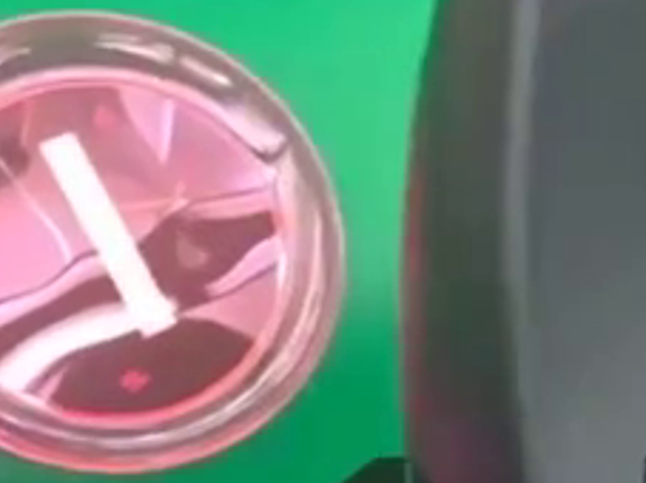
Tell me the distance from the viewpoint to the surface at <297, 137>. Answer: 35.6 cm
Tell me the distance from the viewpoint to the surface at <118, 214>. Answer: 33.0 cm
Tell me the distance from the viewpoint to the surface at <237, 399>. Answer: 32.2 cm
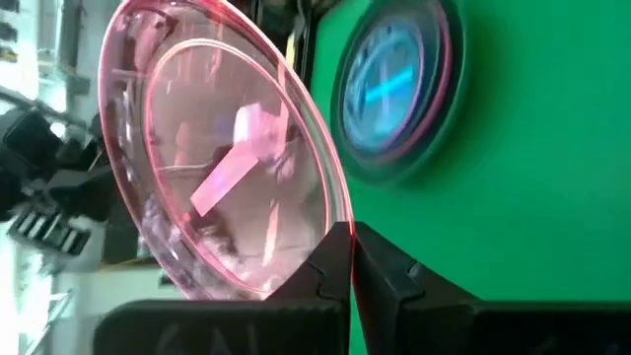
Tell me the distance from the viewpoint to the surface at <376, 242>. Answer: 8.7 cm
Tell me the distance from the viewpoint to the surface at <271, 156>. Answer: 14.0 cm
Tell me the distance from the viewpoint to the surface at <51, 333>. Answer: 393.2 cm
